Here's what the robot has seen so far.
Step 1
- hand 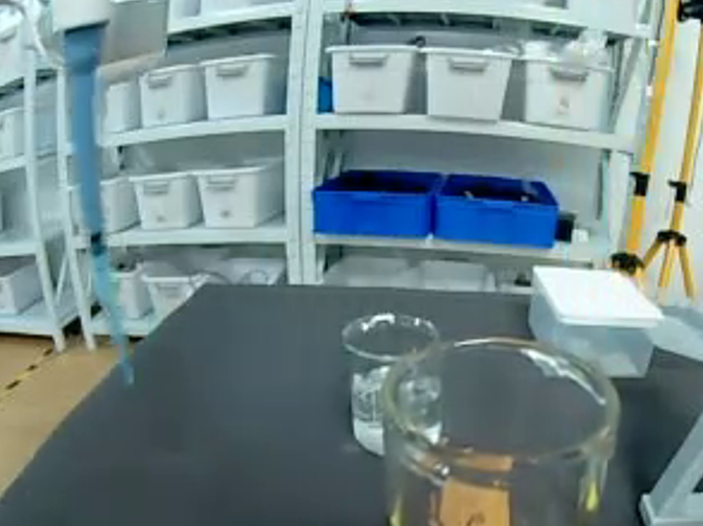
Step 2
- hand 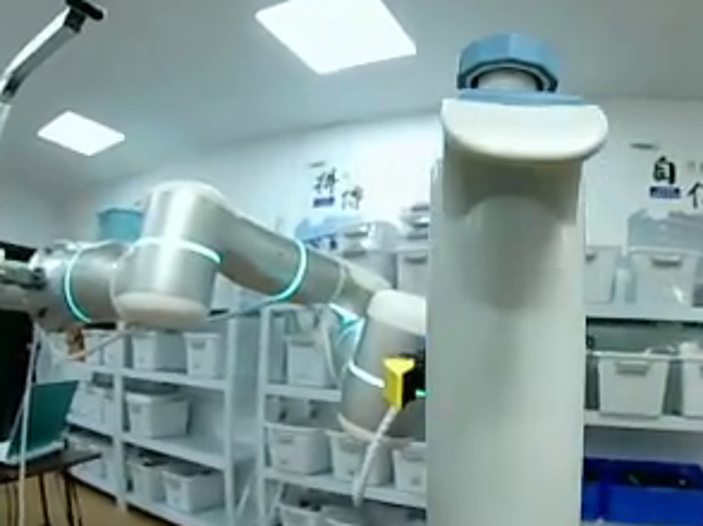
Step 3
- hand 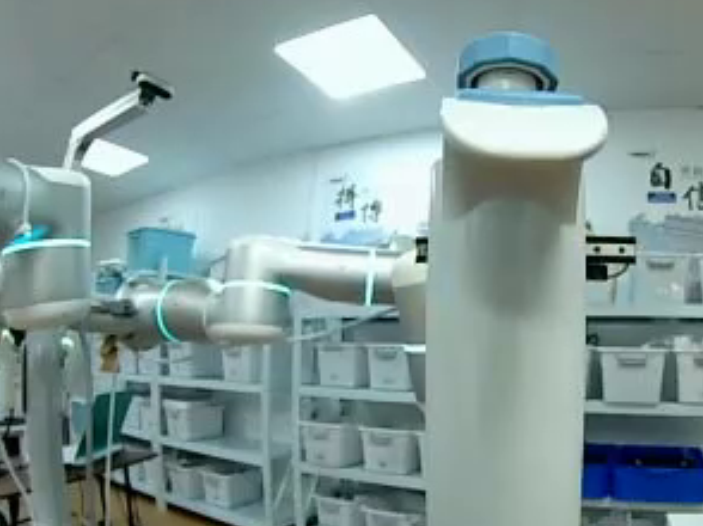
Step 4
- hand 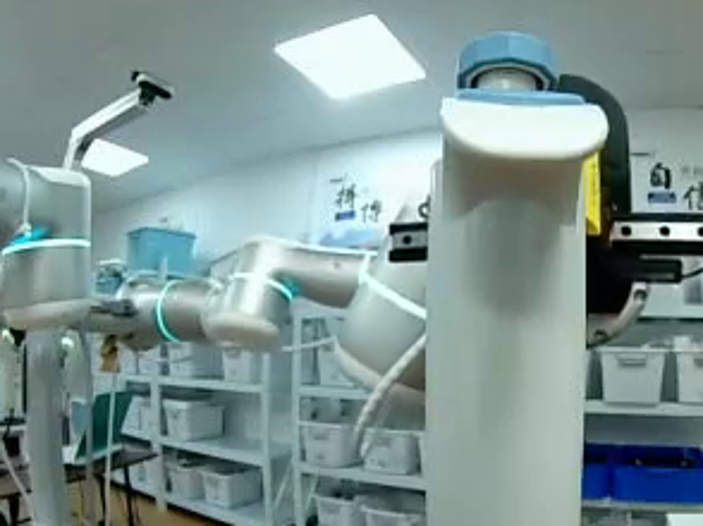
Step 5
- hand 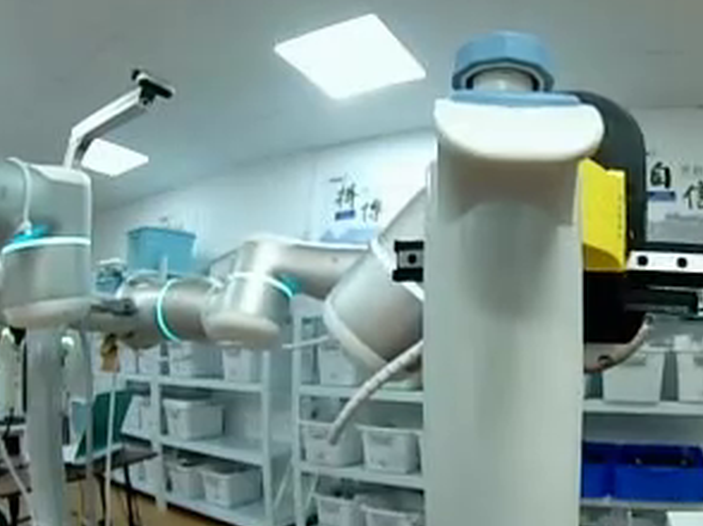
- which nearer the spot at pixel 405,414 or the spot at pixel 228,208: The spot at pixel 405,414
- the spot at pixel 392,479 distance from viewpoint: 8 ft
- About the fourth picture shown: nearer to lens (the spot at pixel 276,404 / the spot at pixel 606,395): The spot at pixel 606,395
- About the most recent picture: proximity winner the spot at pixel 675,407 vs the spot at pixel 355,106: The spot at pixel 675,407
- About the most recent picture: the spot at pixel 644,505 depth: 5 ft
